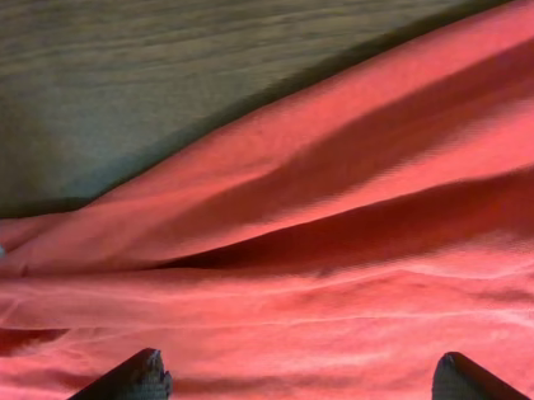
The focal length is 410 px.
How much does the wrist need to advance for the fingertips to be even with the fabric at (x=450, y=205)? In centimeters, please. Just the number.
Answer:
10
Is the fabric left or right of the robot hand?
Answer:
right
